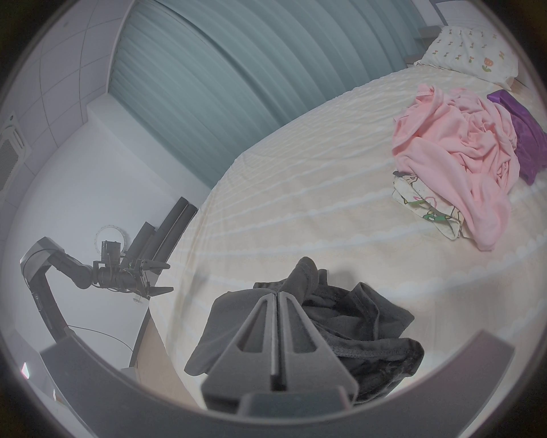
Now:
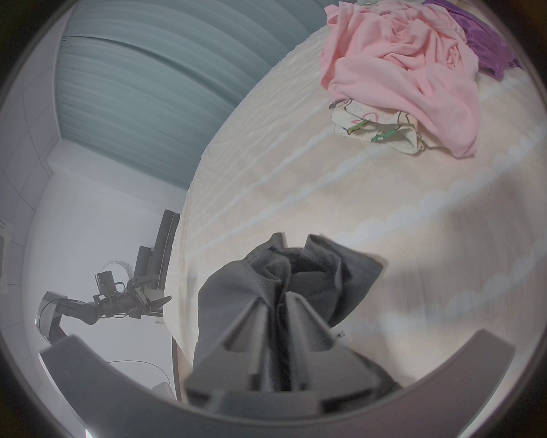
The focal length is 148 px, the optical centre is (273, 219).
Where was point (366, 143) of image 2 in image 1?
[417, 217]
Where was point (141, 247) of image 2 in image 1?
[146, 224]
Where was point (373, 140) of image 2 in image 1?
[424, 217]
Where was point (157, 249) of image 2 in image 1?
[160, 231]
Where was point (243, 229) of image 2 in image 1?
[281, 253]
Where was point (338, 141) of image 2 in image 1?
[394, 206]
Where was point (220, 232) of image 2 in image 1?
[250, 246]
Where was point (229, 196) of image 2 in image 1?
[267, 213]
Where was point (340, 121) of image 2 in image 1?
[402, 191]
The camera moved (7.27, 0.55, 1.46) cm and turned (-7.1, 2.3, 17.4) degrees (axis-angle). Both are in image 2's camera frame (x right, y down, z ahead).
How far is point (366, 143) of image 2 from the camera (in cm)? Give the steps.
Match in image 1: (417, 217)
Lens distortion: too large to triangulate
Depth ≈ 13.7 cm
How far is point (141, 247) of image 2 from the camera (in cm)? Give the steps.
Match in image 1: (146, 224)
Lens distortion: too large to triangulate
Depth ≈ 162.8 cm
